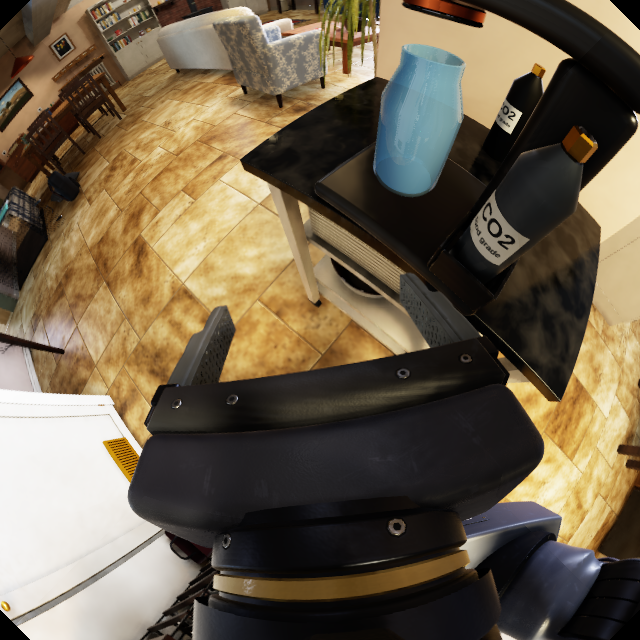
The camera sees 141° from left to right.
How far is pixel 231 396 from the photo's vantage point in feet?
0.239

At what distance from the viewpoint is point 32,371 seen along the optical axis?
120.9 cm

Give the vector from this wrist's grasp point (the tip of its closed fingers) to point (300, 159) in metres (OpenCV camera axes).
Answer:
(-0.027, -0.238, 0.187)

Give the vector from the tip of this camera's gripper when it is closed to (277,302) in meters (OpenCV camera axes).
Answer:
(-0.196, -0.071, 1.042)

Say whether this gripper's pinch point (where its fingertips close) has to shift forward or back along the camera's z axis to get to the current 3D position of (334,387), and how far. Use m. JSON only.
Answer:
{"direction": "back", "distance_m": 0.093}

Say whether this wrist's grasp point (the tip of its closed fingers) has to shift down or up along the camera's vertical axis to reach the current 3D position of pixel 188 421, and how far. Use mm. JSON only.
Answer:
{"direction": "down", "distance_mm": 41}

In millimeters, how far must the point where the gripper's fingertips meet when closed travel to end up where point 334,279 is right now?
749

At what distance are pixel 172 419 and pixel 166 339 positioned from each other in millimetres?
1372

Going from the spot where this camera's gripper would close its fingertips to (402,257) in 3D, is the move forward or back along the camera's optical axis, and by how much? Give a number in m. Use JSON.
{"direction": "forward", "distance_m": 0.125}

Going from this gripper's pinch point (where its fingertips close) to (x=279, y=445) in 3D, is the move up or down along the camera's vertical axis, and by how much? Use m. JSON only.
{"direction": "down", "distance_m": 0.041}

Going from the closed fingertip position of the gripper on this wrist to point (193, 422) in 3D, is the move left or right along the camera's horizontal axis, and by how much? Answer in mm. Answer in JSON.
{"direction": "left", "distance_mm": 33}

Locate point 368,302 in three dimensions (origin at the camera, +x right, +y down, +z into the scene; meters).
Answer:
(0.165, -0.059, 0.872)

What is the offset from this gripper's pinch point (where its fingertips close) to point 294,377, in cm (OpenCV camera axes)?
(-0.4, 2.8, -8.7)

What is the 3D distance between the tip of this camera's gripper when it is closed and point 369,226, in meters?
0.175

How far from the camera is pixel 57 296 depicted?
4.501 ft

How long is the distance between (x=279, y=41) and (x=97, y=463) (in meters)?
2.644

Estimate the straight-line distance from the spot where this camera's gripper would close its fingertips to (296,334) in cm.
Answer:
101.0

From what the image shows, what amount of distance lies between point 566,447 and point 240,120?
321.8 centimetres

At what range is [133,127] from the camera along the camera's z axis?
183.7cm

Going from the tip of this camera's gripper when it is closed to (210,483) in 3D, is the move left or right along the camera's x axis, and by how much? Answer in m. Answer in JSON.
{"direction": "left", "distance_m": 0.022}
